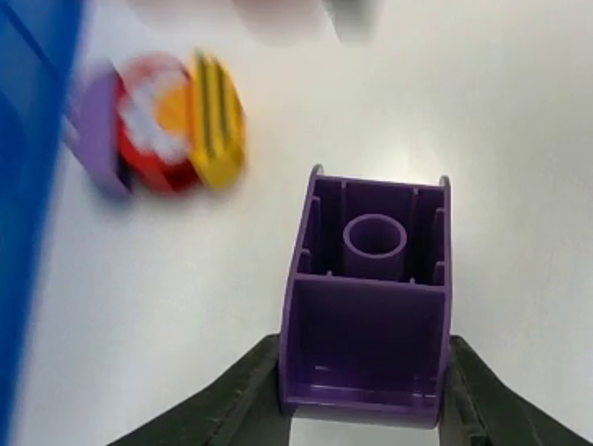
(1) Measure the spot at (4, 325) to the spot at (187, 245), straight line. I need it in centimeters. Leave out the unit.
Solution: 8.9
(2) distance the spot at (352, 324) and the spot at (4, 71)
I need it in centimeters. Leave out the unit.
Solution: 25.7
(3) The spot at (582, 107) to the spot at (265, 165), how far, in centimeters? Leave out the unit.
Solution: 17.7
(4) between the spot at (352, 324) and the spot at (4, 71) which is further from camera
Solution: spot at (4, 71)
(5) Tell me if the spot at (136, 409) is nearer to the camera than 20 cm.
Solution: No.
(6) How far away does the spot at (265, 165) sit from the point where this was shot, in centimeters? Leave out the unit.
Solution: 34.9
